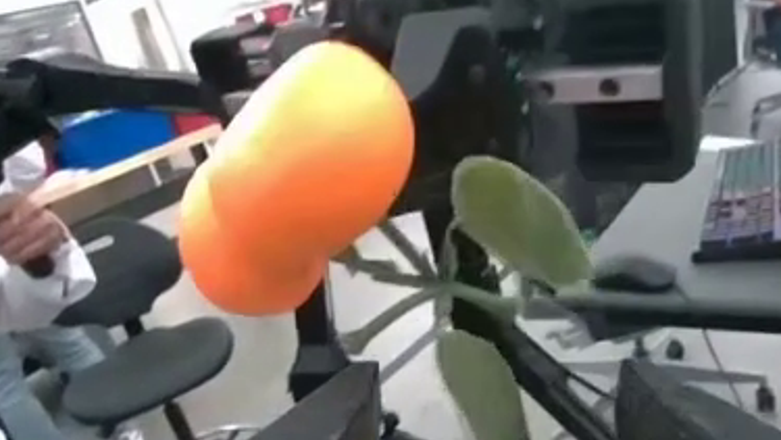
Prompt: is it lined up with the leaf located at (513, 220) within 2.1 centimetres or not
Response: yes

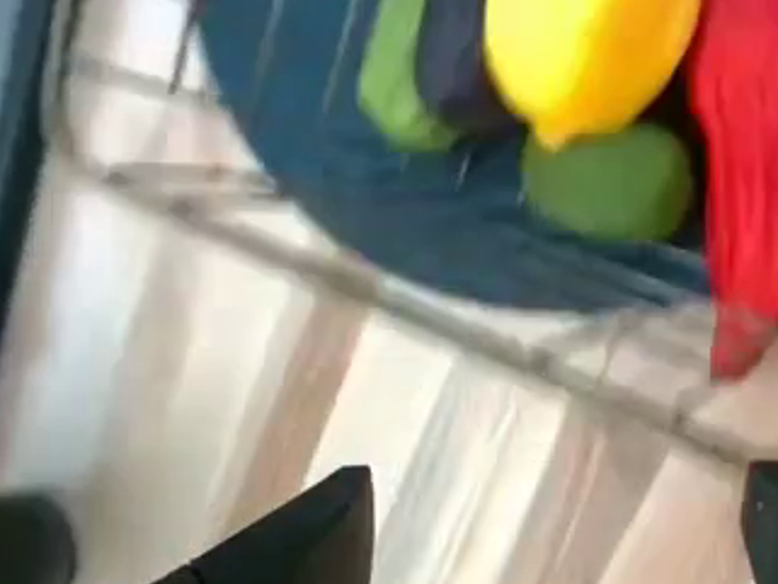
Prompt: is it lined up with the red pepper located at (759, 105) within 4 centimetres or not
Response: no

